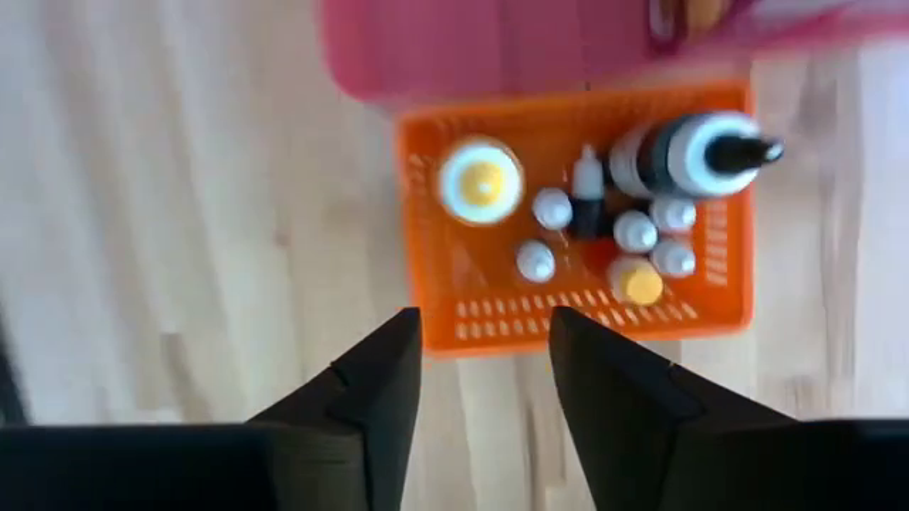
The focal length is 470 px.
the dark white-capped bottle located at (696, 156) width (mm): 30
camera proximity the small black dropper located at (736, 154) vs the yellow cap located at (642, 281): small black dropper
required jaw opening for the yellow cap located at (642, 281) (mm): 18
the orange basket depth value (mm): 252
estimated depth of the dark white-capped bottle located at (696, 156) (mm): 162
